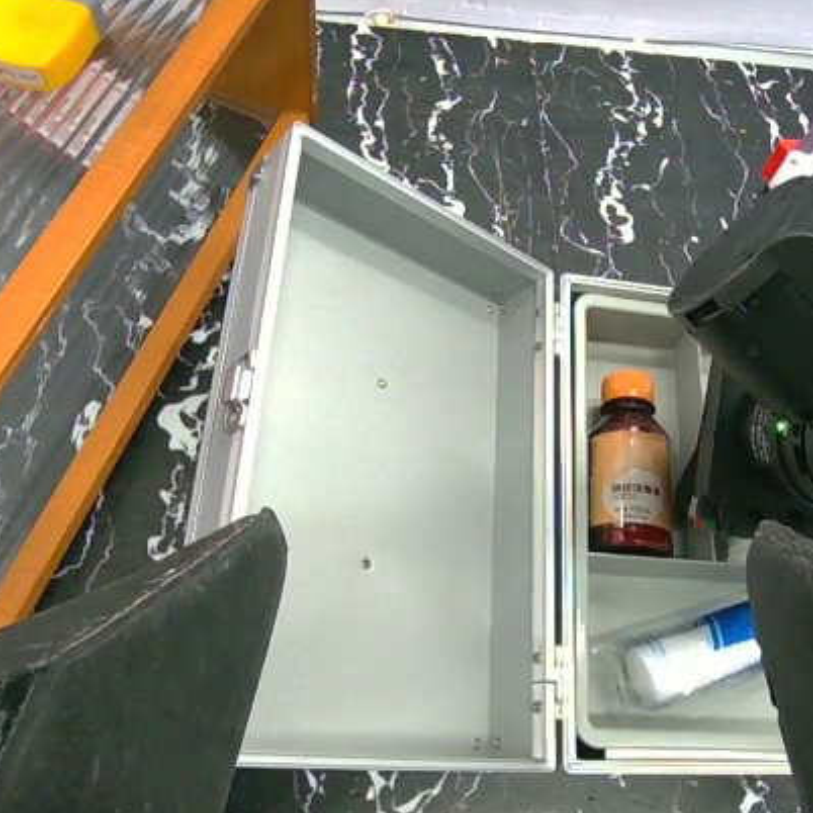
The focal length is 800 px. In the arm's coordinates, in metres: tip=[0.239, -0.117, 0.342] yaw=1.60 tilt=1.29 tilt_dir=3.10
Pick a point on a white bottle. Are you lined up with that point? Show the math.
White bottle: pixel (718, 648)
Where the gripper would land if lowered straight down: (408, 672)
Gap right in the picture ≈ 0.148 m
Gap up in the picture ≈ 0.017 m
Picture right, in the arm's axes = (cos(yaw), sin(yaw)) = (cos(1.60), sin(1.60)) = (-0.029, 1.000)
Picture up, in the arm's axes = (-sin(yaw), cos(yaw)) = (-1.000, -0.029)
Move = gap right × picture right + gap up × picture up = 0.148 × (-0.029, 1.000) + 0.017 × (-1.000, -0.029) = (-0.021, 0.148) m
Target = tip + move = (0.239, -0.117) + (-0.021, 0.148) = (0.218, 0.031) m
Distance to move = √((-0.021)² + 0.148²) = 0.149 m
Lined up (within 0.02 m)? 0.149 ≥ 0.02, so no
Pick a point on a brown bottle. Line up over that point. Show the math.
Brown bottle: pixel (627, 439)
Where the gripper would land if lowered straight down: (408, 672)
Gap right in the picture ≈ 0.102 m
Gap up in the picture ≈ 0.115 m
Picture right, in the arm's axes = (cos(yaw), sin(yaw)) = (cos(1.60), sin(1.60)) = (-0.029, 1.000)
Picture up, in the arm's axes = (-sin(yaw), cos(yaw)) = (-1.000, -0.029)
Move = gap right × picture right + gap up × picture up = 0.102 × (-0.029, 1.000) + 0.115 × (-1.000, -0.029) = (-0.118, 0.099) m
Target = tip + move = (0.239, -0.117) + (-0.118, 0.099) = (0.121, -0.018) m
Distance to move = √((-0.118)² + 0.099²) = 0.154 m
Lined up to begin with (within 0.02 m)? 0.154 ≥ 0.02, so no
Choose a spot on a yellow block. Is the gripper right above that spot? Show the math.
Yellow block: pixel (35, 27)
Where the gripper would land if lowered straight down: (408, 672)
Gap right in the picture ≈ -0.191 m
Gap up in the picture ≈ 0.270 m
Picture right, in the arm's axes = (cos(yaw), sin(yaw)) = (cos(1.60), sin(1.60)) = (-0.029, 1.000)
Picture up, in the arm's axes = (-sin(yaw), cos(yaw)) = (-1.000, -0.029)
Move = gap right × picture right + gap up × picture up = -0.191 × (-0.029, 1.000) + 0.270 × (-1.000, -0.029) = (-0.264, -0.199) m
Target = tip + move = (0.239, -0.117) + (-0.264, -0.199) = (-0.025, -0.316) m
Distance to move = √((-0.264)² + (-0.199)²) = 0.331 m
Lined up (within 0.02 m)? 0.331 ≥ 0.02, so no
